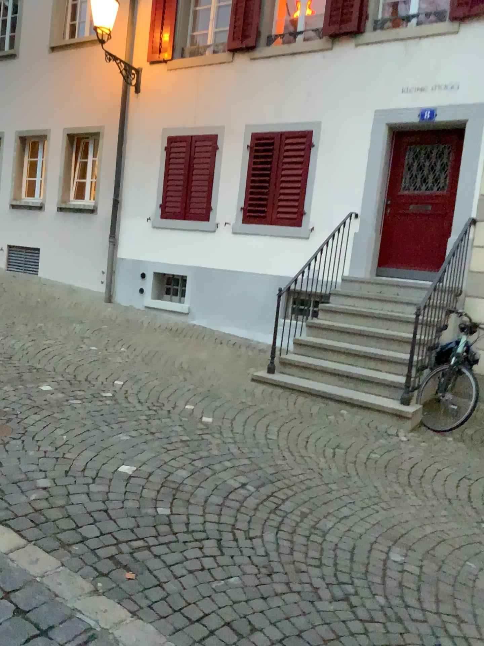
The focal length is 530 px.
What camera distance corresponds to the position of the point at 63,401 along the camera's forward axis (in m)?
4.20

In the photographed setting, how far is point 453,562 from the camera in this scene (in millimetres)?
2799

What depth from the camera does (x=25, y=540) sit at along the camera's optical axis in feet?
7.70

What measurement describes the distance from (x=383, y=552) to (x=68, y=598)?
159 centimetres

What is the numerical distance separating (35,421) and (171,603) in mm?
1993

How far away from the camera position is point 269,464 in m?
3.66

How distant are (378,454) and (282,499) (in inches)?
52.8

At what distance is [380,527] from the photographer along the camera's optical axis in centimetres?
304

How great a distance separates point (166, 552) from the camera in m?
2.46

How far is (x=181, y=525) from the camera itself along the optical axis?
2.71 metres

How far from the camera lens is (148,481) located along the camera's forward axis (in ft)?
10.2

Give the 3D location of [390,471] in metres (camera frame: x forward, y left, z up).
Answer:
(3.89, -1.09, -1.13)

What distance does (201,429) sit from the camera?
4137mm

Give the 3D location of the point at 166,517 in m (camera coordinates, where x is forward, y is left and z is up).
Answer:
(2.76, 0.39, -1.04)

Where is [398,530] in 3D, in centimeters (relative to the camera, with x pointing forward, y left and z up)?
(304, -89, -122)
